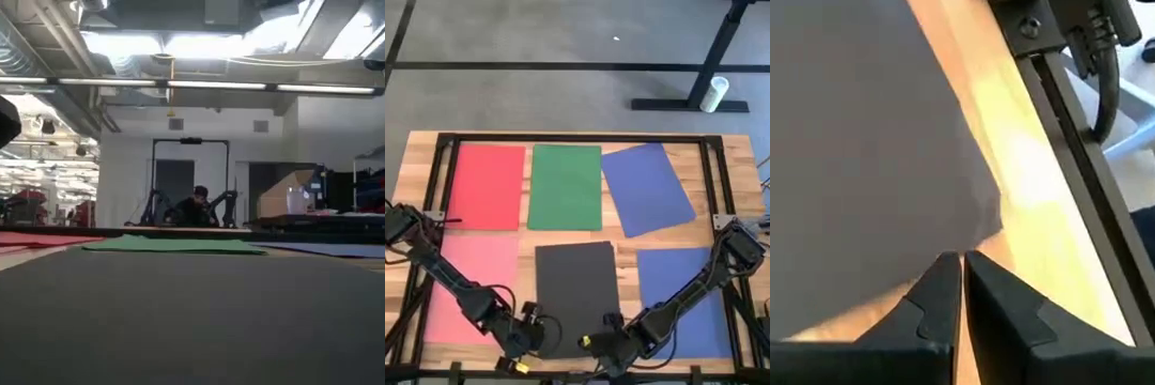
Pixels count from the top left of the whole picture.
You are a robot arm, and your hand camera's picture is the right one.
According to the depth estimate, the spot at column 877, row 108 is 13.0 centimeters from the camera.
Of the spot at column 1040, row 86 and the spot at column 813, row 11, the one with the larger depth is the spot at column 1040, row 86.
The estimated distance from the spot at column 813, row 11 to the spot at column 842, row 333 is 11.0 centimeters.
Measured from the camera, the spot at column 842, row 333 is 11.0 centimeters away.
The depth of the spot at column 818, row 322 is 10.9 centimeters.
